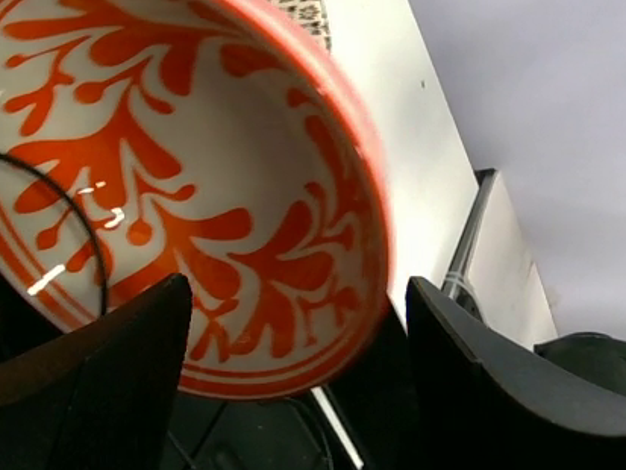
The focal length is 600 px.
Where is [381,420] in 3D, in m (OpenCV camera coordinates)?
(0.029, 0.078, 0.251)

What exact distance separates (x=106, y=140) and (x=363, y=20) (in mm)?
332

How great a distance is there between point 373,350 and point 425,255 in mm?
273

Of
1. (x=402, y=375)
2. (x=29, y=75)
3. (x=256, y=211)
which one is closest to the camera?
(x=29, y=75)

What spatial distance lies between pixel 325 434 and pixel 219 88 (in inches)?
7.15

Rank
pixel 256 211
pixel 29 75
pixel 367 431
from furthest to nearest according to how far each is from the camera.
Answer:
pixel 367 431 > pixel 256 211 > pixel 29 75

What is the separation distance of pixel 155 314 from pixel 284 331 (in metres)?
0.05

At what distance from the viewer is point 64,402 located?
0.264 ft

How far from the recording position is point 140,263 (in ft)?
0.58

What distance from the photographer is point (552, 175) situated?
24.87 inches

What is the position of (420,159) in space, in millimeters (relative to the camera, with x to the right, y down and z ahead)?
(92, -64, 506)

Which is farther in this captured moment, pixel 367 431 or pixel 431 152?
pixel 431 152

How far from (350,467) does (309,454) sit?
0.02m

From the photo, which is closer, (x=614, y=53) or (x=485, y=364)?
(x=485, y=364)

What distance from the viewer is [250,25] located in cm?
10.0

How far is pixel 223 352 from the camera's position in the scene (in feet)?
0.55

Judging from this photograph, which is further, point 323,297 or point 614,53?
point 614,53

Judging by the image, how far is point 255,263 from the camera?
176 millimetres

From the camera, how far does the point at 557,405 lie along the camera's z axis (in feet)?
0.23

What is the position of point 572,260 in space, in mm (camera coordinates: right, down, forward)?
(304, 29, 691)

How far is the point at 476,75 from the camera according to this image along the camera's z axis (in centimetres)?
59.4

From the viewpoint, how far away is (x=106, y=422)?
0.10 meters
